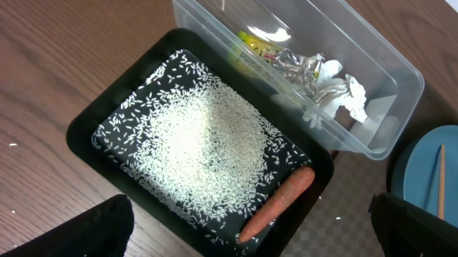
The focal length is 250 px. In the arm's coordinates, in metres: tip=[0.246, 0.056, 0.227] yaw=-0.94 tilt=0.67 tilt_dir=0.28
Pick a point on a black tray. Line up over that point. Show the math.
Black tray: at (180, 39)
Going straight down, the gripper lands at: (199, 174)
Gap right in the image: about -0.032 m
Gap up in the image: about 0.168 m
Image right, in the arm's axes = (cos(yaw), sin(yaw)) = (cos(-0.94), sin(-0.94)) = (0.590, -0.808)
Image up, in the arm's axes = (-sin(yaw), cos(yaw)) = (0.808, 0.590)
Move = gap right * image right + gap up * image up = -0.032 * (0.590, -0.808) + 0.168 * (0.808, 0.590) = (0.117, 0.125) m
New position = tip + move = (0.246, 0.056) + (0.117, 0.125) = (0.363, 0.181) m
Distance to move = sqrt(0.117^2 + 0.125^2) = 0.171 m
Lined up before the move (within 0.02 m)? 0.171 >= 0.02, so no
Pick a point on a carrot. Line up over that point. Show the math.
Carrot: at (296, 184)
Going straight down, the gripper lands at: (199, 174)
Gap right in the image: about 0.120 m
Gap up in the image: about -0.012 m
Image right, in the arm's axes = (cos(yaw), sin(yaw)) = (cos(-0.94), sin(-0.94)) = (0.590, -0.808)
Image up, in the arm's axes = (-sin(yaw), cos(yaw)) = (0.808, 0.590)
Move = gap right * image right + gap up * image up = 0.120 * (0.590, -0.808) + (-0.012) * (0.808, 0.590) = (0.061, -0.104) m
New position = tip + move = (0.246, 0.056) + (0.061, -0.104) = (0.307, -0.048) m
Distance to move = sqrt(0.061^2 + (-0.104)^2) = 0.121 m
Lined up before the move (within 0.02 m)? 0.121 >= 0.02, so no
